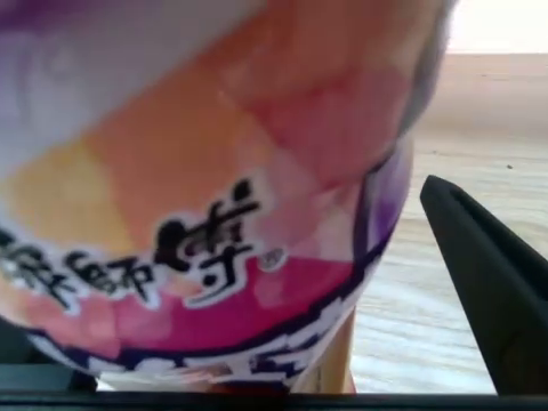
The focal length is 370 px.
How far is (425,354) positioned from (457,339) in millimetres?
14

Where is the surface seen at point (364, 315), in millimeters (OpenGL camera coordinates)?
(38, -47, -159)

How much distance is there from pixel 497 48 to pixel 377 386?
0.938 ft

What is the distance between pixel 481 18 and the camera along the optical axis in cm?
29.6

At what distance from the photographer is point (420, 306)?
0.525 ft

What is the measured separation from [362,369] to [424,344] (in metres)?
0.027

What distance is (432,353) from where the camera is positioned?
0.481 feet

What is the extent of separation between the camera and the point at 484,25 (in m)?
0.298

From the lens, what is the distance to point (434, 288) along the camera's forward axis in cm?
16.5

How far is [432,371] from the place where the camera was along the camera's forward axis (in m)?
0.142

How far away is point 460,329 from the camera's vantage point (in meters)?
0.152

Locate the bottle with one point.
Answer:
(184, 171)

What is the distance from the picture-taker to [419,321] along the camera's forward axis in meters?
0.155

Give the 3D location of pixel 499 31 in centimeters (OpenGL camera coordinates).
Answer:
(17.4, 13.5, -29.7)
